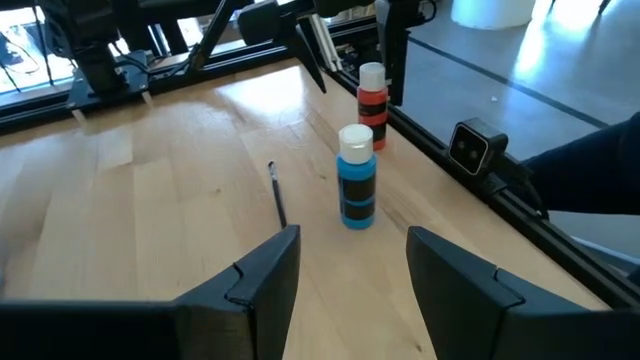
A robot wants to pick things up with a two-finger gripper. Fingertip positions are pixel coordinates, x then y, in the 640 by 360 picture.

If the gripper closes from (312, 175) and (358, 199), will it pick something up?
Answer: No

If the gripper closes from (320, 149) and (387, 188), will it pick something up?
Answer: Yes

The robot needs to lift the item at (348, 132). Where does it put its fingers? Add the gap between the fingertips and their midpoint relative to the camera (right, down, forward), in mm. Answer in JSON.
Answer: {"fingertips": [[324, 165], [389, 164]], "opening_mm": 54, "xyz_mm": [28, -15, 272]}

